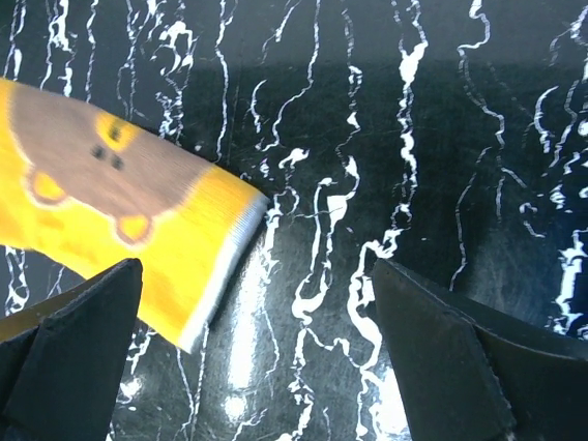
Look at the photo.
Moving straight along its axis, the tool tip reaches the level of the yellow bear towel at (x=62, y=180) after 14.9 cm.
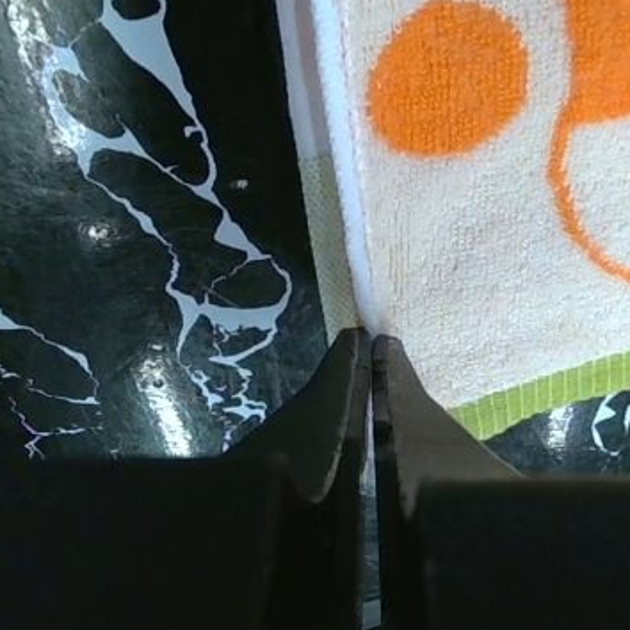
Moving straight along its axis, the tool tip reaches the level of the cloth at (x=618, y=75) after 3.3 cm.
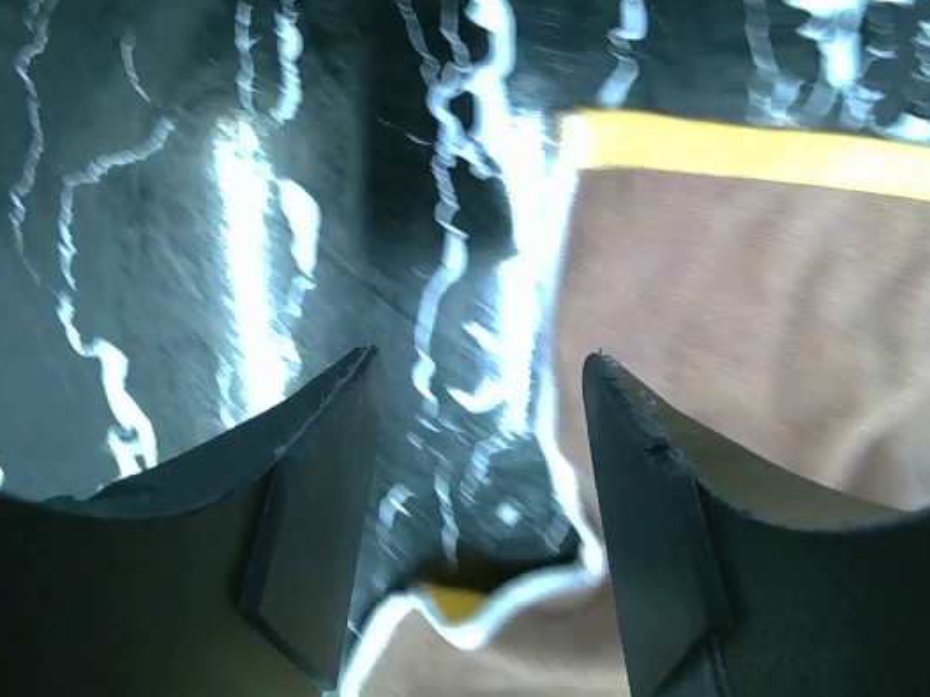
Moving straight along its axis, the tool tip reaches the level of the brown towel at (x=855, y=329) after 5.5 cm.
